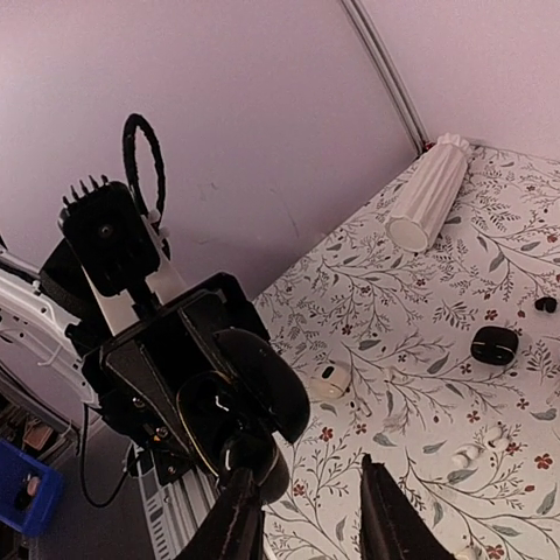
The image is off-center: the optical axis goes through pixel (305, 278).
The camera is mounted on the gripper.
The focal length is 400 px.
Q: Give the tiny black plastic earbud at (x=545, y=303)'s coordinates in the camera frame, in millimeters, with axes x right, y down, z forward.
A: (282, 31, 408)
